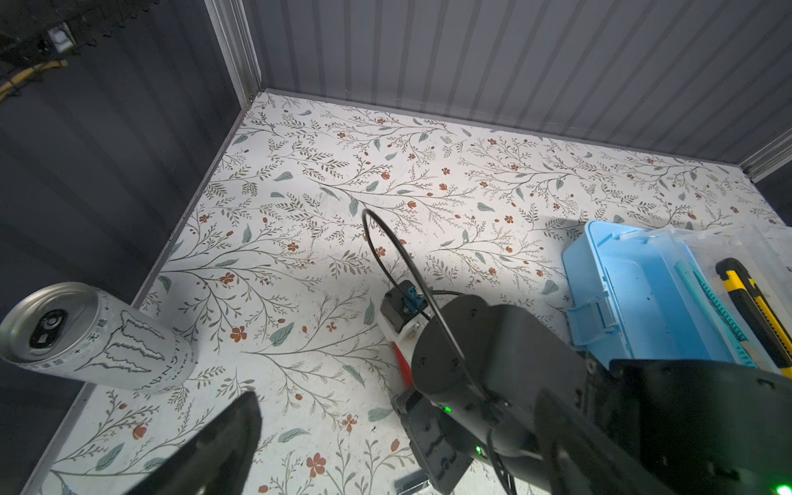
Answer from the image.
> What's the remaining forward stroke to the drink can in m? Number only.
0.088
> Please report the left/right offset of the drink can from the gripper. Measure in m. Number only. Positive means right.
-0.209
